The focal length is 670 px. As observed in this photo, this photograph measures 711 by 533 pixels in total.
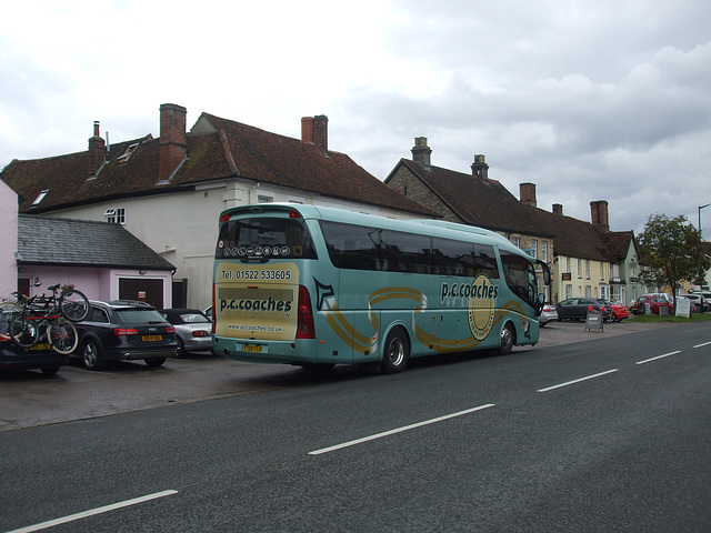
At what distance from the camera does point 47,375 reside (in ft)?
46.4

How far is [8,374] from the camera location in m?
14.2

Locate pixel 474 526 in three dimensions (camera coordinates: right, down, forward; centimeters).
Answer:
(85, 184, 473)

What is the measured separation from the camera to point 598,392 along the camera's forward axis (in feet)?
36.7

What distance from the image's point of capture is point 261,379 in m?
14.8

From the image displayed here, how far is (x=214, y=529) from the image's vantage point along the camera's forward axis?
4680 millimetres

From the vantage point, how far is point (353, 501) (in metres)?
5.32

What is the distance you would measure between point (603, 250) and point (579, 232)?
148 inches

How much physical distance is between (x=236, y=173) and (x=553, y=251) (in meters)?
36.4

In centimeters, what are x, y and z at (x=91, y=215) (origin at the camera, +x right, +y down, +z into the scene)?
(-1339, -257, 3394)

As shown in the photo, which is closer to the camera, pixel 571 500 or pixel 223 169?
pixel 571 500

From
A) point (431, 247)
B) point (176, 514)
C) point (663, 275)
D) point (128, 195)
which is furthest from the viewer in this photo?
point (663, 275)

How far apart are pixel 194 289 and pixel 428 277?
51.1ft

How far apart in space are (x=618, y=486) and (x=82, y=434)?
253 inches

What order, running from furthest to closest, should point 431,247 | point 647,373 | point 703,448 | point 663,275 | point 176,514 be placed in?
point 663,275 > point 431,247 > point 647,373 > point 703,448 > point 176,514

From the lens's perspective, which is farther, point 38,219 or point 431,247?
point 38,219

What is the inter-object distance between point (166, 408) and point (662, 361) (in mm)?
11912

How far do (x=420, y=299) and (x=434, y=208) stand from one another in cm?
3209

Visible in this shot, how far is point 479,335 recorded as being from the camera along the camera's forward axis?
60.6 feet

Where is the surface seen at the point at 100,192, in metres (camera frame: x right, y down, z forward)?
(-12.72, -3.69, 33.38)

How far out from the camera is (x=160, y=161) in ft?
101

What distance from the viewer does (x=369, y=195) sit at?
34.7 metres

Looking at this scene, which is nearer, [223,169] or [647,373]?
[647,373]
